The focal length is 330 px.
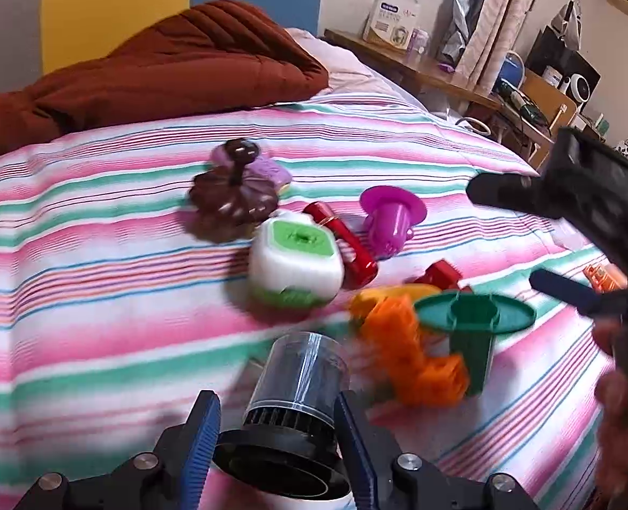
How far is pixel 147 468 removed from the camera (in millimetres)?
58

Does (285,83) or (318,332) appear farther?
(285,83)

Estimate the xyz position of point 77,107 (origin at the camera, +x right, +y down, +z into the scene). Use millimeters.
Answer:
(-251, -180, 272)

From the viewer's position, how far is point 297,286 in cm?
16.6

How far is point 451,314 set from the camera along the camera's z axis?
0.171 m

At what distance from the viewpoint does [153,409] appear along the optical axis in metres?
0.129

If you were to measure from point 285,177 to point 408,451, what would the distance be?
8.32 inches

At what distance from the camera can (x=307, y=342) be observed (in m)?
0.131

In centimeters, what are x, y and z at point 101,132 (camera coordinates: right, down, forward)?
(-21.6, -14.0, 28.0)

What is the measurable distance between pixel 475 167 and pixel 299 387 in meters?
0.463

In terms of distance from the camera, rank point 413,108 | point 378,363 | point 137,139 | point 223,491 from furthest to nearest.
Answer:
point 413,108, point 137,139, point 378,363, point 223,491

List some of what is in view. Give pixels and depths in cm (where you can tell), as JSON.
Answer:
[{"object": "striped bedspread", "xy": [80, 280], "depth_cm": 16.4}, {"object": "clear-and-black cylinder", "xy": [293, 403]}]

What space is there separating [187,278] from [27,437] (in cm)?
13.3

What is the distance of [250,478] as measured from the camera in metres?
0.101

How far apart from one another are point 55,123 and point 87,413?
1.125ft

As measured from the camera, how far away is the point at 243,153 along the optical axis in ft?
0.632

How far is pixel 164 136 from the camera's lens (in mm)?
293

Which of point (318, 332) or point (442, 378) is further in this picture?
point (318, 332)
